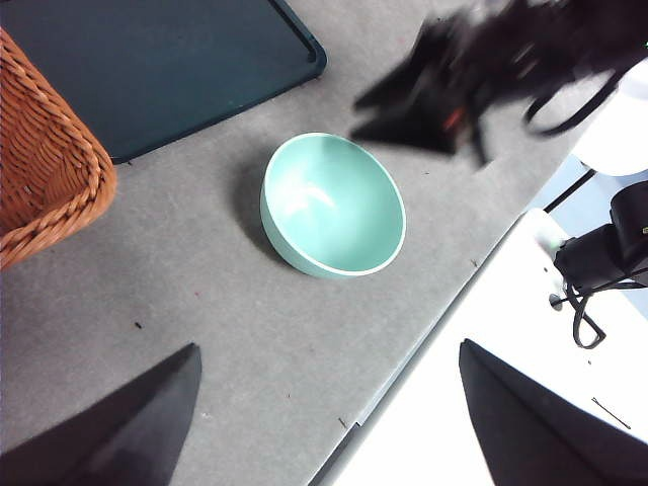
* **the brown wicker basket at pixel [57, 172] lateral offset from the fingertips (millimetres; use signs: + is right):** -165
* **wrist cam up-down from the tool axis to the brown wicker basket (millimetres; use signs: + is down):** -14
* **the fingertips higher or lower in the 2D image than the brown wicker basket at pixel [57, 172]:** lower
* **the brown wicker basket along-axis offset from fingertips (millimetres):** 169
